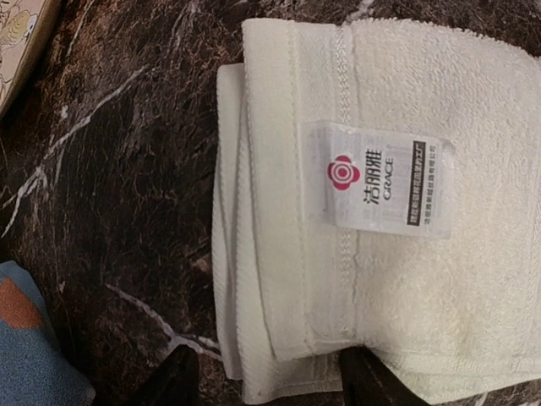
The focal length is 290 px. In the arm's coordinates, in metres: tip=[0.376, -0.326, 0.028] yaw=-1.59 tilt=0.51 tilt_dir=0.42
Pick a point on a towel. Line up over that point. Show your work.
Towel: at (308, 288)
Spot straight below the gripper: (274, 349)
Error right in the image: about 0.013 m
Error up in the image: about 0.025 m
Image right, in the arm's axes = (cos(yaw), sin(yaw)) = (cos(-1.59), sin(-1.59)) = (-0.019, -1.000)
Image up, in the arm's axes = (-sin(yaw), cos(yaw)) = (1.000, -0.019)
Move = error right * image right + error up * image up = 0.013 * (-0.019, -1.000) + 0.025 * (1.000, -0.019) = (0.025, -0.013) m
New position = tip + move = (0.376, -0.326) + (0.025, -0.013) = (0.401, -0.339) m
Distance to move = sqrt(0.025^2 + (-0.013)^2) = 0.028 m
Lined up before moving (within 0.02 m)? 0.028 >= 0.02, so no
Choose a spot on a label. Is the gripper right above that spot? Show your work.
Label: at (370, 179)
Spot straight below the gripper: (274, 349)
Error right in the image: about 0.034 m
Error up in the image: about 0.062 m
Image right, in the arm's axes = (cos(yaw), sin(yaw)) = (cos(-1.59), sin(-1.59)) = (-0.019, -1.000)
Image up, in the arm's axes = (-sin(yaw), cos(yaw)) = (1.000, -0.019)
Move = error right * image right + error up * image up = 0.034 * (-0.019, -1.000) + 0.062 * (1.000, -0.019) = (0.061, -0.035) m
New position = tip + move = (0.376, -0.326) + (0.061, -0.035) = (0.437, -0.361) m
Distance to move = sqrt(0.061^2 + (-0.035)^2) = 0.070 m
Lined up (within 0.02 m)? 0.070 >= 0.02, so no
